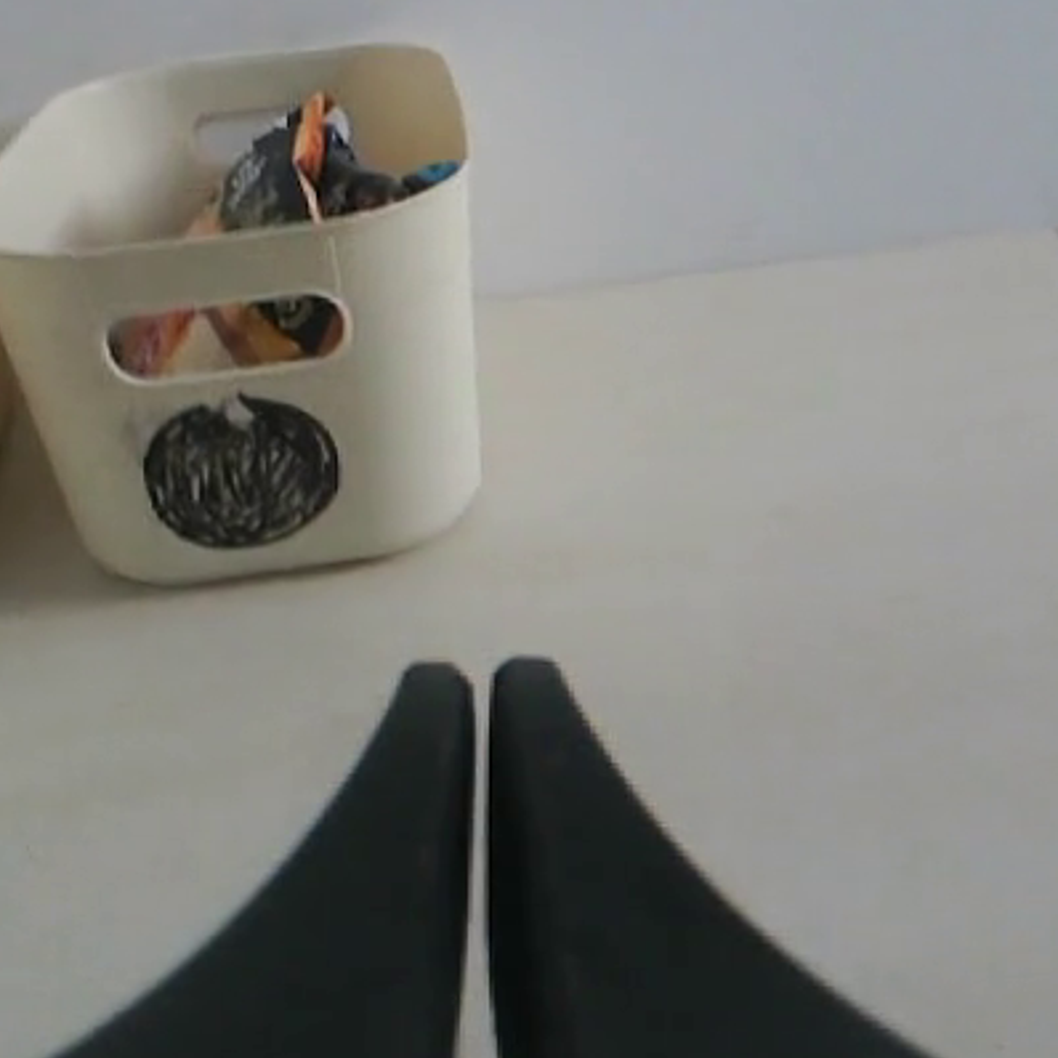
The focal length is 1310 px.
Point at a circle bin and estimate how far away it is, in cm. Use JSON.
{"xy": [75, 219], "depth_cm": 58.1}
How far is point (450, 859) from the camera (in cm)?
8.4
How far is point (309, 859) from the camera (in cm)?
8.2
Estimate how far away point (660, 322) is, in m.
0.644
